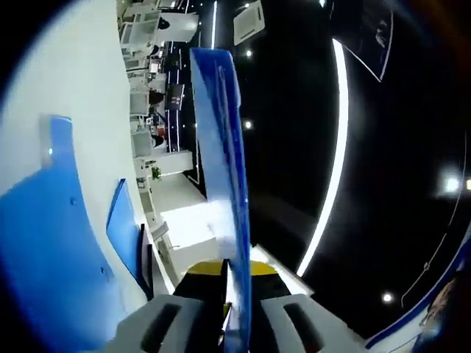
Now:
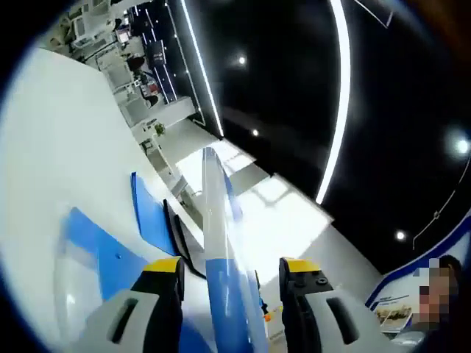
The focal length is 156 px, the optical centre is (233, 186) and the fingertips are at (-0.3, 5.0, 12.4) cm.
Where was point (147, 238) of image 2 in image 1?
[112, 241]
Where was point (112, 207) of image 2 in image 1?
[94, 177]
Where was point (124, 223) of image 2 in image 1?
[96, 196]
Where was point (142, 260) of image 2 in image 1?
[96, 245]
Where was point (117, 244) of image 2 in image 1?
[79, 193]
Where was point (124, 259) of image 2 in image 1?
[74, 209]
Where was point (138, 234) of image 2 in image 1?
[104, 223]
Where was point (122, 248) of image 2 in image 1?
[81, 201]
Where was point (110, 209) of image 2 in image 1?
[92, 175]
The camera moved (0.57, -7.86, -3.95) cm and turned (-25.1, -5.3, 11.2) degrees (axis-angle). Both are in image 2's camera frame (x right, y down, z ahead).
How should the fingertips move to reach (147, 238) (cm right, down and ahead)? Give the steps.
Same point in image 1: (112, 241)
Lens distortion: too large to triangulate
Depth by eye ≈ 29.1 cm
Right of the camera ≈ -18.9 cm
Down from the camera ≈ 11.5 cm
From the fingertips = (right, down, depth) - fingertips = (-18.9, 11.5, 29.1) - (-0.3, 5.0, 12.4) = (-18.6, 6.5, 16.7) cm
Is that point where the fingertips would close? no
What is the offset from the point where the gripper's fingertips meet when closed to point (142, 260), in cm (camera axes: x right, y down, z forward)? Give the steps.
Same point in image 1: (96, 245)
Lens distortion: noticeable, but triangulation still works here
With the camera's turn undone = (96, 245) rotated by (25.1, 5.3, -11.2) degrees = (136, 193)
Disparity in y = 193 - 260 = -67 px
Pixels from centre = 193 - 186 = 7 px
Depth = (focal length · move down - pixels from centre · move ahead) / disparity = (156 · (-7.86) - 7 · (-3.95)) / (-67) = (-1226.16 - (-27.65)) / (-67) = -1198.51 / (-67) = 17.9 cm
Right of the camera ≈ -13.3 cm
Down from the camera ≈ 10.8 cm
From the fingertips = (right, down, depth) - fingertips = (-13.3, 10.8, 17.9) - (-0.3, 5.0, 12.4) = (-13.0, 5.8, 5.5) cm
Is that point where the fingertips would close? no
